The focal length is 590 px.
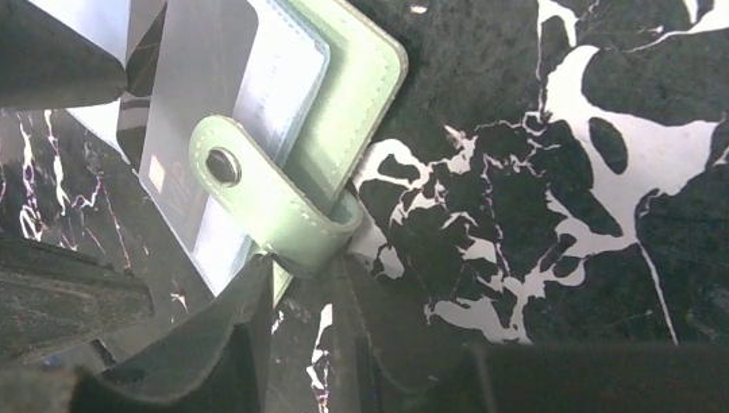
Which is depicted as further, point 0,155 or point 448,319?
point 0,155

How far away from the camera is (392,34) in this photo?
12.0 centimetres

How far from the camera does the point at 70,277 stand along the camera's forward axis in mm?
108

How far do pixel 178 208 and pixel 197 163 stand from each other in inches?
1.58

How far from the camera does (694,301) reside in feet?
0.334

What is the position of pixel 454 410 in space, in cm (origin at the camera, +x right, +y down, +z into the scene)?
(0.7, 1.5, 4.6)

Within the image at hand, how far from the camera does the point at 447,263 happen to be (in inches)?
5.20

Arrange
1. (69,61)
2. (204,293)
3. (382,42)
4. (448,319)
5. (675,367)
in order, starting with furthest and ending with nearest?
(204,293), (69,61), (448,319), (382,42), (675,367)

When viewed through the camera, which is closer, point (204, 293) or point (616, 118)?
point (616, 118)

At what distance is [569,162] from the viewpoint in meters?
0.107

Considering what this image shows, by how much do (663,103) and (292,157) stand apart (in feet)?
0.258

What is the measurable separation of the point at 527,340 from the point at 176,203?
109 millimetres

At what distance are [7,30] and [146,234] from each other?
9.6 centimetres

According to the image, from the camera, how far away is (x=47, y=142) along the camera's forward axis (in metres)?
0.259

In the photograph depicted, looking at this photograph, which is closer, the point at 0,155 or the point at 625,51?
the point at 625,51

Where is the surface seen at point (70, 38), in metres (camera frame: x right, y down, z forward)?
(-0.084, -0.048, 0.159)

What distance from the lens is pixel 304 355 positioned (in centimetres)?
18.1

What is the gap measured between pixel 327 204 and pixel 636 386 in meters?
0.109

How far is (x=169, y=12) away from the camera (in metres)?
0.148

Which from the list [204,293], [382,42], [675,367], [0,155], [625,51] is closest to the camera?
[675,367]

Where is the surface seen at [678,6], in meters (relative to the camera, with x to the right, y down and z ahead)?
(0.045, -0.029, 0.088)

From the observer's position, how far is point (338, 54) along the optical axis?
123 mm
